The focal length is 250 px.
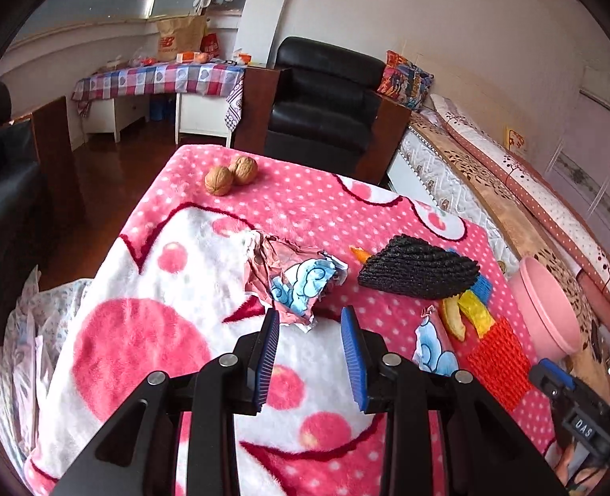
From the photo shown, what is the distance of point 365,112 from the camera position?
1.333 m

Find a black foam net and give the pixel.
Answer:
(418, 271)

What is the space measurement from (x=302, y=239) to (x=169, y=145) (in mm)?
1513

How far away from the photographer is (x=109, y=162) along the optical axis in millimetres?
1065

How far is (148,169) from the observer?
3.594ft

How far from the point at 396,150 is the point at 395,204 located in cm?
117.6

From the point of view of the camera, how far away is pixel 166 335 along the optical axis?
0.144 metres

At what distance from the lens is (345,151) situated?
4.196 ft

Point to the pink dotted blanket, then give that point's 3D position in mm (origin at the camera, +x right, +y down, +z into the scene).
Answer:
(308, 195), at (5, -66, 305)

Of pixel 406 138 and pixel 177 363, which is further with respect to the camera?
pixel 406 138

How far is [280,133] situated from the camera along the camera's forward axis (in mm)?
1217

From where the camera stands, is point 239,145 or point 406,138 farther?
point 239,145

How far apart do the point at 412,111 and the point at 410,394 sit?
5.910 feet

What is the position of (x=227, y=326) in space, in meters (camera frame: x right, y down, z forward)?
(-0.056, 0.057, 0.165)

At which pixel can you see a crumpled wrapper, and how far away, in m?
(296, 275), 0.173 m

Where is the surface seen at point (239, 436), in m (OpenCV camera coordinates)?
(-0.040, 0.113, 0.112)

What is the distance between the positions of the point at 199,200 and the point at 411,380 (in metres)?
0.252

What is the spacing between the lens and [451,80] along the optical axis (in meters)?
1.331

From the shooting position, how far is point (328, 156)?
130.7 centimetres

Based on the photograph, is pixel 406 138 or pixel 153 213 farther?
pixel 406 138
